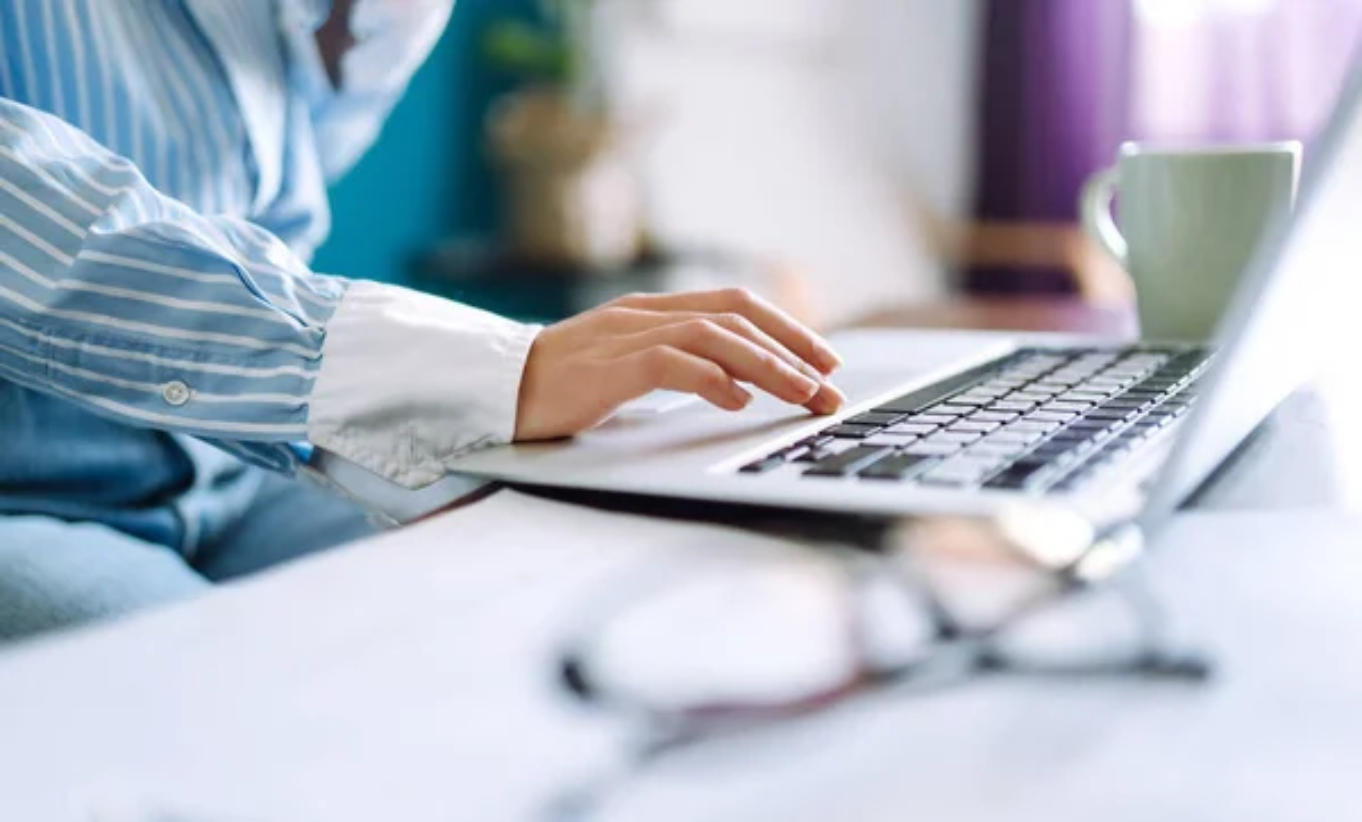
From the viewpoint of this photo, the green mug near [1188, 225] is one hundred twenty-seven centimetres away.
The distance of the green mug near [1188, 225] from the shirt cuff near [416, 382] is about fifty-three centimetres.
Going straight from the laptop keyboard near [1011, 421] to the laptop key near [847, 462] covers twelve centimetres.
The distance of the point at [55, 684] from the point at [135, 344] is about twenty-nine centimetres.
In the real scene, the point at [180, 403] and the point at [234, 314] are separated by five centimetres, point to point.
